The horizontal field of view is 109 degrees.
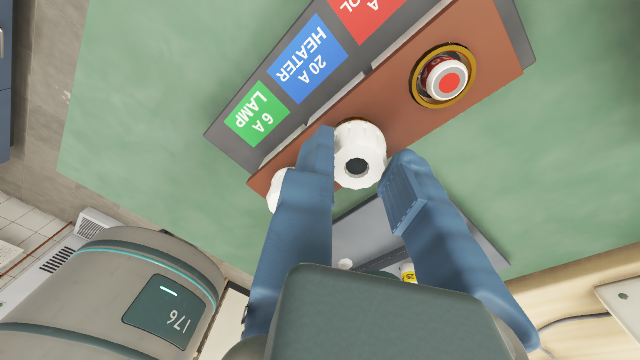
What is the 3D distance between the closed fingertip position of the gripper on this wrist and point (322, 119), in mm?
27

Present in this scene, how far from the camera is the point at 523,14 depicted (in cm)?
16.3

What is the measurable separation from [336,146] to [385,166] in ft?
0.107

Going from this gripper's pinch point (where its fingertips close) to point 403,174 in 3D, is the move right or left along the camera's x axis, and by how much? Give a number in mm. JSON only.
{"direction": "right", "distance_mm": 40}

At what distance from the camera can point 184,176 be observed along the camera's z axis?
290mm

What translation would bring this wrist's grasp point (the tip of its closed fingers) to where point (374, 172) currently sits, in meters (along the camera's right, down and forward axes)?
(0.028, 0.015, -0.007)

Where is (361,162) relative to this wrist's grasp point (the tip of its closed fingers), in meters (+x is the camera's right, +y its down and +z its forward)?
(0.020, 0.009, -0.007)

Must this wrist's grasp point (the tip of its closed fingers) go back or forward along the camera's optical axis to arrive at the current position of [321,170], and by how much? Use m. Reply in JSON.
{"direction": "back", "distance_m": 0.049}

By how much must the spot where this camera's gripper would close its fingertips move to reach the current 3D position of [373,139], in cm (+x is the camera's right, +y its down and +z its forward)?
(2.6, -0.4, -1.5)

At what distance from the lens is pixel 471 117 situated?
210mm

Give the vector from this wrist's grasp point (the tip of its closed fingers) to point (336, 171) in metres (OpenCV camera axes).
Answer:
(0.005, 0.014, -0.005)

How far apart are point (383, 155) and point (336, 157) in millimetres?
28

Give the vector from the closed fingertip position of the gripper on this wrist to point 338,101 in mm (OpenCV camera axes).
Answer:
(7, -35, 9)

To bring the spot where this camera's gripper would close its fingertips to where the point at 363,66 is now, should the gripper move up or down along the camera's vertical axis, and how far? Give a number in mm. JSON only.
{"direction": "up", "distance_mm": 68}

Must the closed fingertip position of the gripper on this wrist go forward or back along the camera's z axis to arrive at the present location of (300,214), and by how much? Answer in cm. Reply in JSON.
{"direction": "back", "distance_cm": 7.4}

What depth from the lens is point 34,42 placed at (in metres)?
1.048

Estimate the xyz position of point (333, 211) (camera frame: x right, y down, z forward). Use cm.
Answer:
(1.8, 4.1, 30.0)

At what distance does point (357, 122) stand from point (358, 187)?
1.66 inches

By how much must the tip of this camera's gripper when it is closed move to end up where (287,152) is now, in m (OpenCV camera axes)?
(-0.032, -0.002, 0.033)

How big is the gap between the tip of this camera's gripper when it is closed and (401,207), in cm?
5.9
